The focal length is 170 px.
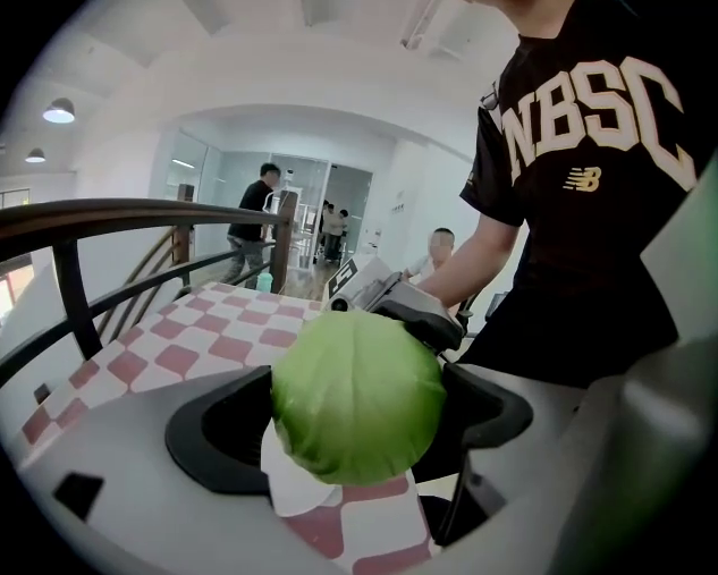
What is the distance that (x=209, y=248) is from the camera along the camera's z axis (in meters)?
3.037

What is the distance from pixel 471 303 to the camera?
1.354m

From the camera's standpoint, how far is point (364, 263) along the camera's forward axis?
0.186m

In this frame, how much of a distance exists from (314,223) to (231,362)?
3466mm

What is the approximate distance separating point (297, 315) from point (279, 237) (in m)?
1.218

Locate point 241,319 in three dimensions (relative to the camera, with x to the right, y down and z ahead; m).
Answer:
(-0.307, 0.084, 0.394)

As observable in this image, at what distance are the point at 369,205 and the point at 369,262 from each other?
3411 mm

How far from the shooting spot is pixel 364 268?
0.180 meters

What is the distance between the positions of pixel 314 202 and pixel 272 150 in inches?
54.76

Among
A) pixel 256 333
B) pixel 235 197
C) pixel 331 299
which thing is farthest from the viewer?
pixel 235 197

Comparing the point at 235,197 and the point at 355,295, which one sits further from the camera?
the point at 235,197

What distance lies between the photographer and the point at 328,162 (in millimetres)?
2935

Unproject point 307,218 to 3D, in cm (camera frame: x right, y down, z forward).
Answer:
(-105.0, -142.2, 330.0)

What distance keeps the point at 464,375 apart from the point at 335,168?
396.8 centimetres

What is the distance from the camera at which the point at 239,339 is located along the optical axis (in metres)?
0.328

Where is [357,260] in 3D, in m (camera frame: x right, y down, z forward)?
(-0.001, -0.034, 0.209)

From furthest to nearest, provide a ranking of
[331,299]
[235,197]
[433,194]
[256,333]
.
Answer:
[235,197] → [433,194] → [256,333] → [331,299]

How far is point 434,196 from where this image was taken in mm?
1527

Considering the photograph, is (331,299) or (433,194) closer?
(331,299)

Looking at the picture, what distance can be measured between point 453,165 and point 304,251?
3020 millimetres

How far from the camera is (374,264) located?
181mm

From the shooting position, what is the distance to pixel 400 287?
154mm

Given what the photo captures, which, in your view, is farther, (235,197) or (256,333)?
(235,197)
